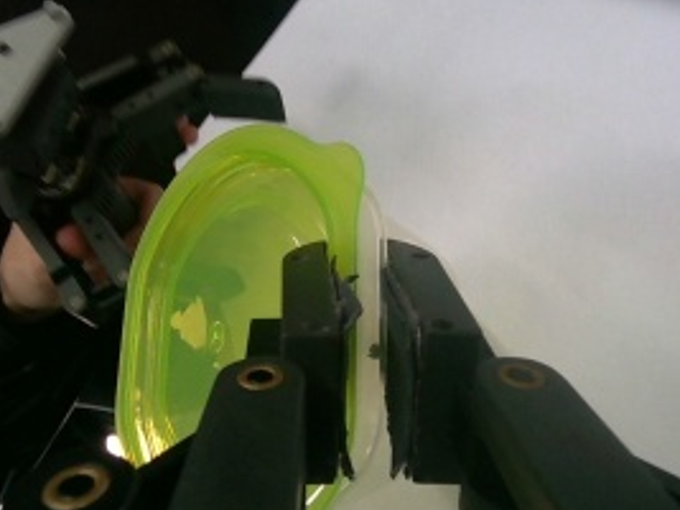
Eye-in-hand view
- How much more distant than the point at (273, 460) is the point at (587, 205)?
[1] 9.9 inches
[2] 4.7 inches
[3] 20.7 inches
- [2] 4.7 inches
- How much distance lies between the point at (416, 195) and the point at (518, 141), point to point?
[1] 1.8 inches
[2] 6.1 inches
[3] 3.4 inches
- [1] 1.8 inches
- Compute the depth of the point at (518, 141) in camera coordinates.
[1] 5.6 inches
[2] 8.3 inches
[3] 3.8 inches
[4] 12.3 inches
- [2] 8.3 inches
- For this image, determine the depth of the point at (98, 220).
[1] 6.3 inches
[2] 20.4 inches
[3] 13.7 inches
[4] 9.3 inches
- [4] 9.3 inches
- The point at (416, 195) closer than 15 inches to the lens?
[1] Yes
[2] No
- [1] Yes
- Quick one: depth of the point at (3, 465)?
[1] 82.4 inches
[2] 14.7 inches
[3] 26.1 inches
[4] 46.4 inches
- [2] 14.7 inches
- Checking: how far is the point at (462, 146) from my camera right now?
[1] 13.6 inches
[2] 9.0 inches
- [2] 9.0 inches
